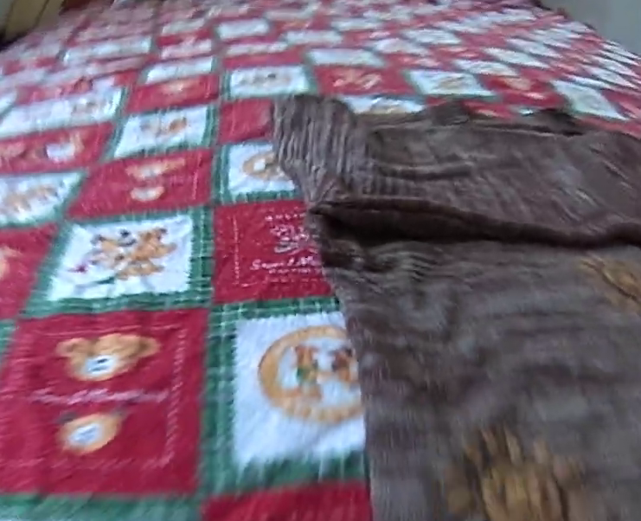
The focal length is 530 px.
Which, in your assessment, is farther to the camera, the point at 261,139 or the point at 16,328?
the point at 261,139

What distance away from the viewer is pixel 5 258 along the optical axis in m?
0.268

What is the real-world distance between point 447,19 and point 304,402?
974 mm

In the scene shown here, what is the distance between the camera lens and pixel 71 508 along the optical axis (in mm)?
144

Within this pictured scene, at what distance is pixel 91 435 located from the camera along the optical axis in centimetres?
16.9

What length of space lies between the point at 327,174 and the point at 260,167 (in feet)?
0.247

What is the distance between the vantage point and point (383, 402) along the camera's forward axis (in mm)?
180

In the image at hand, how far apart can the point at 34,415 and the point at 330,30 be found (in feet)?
2.520

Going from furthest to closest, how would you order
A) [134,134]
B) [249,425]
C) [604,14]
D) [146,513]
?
[604,14], [134,134], [249,425], [146,513]

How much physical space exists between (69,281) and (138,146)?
0.607ft

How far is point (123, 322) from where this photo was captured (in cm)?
21.9

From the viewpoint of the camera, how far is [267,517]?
0.148 meters

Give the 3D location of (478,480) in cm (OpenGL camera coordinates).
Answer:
(5.4, -6.8, -15.7)

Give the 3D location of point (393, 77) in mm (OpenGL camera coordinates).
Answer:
(82, 196, -540)

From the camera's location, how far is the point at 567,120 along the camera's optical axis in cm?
44.6

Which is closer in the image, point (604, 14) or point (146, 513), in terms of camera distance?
point (146, 513)

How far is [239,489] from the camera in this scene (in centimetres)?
15.5

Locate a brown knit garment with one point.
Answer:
(629, 391)
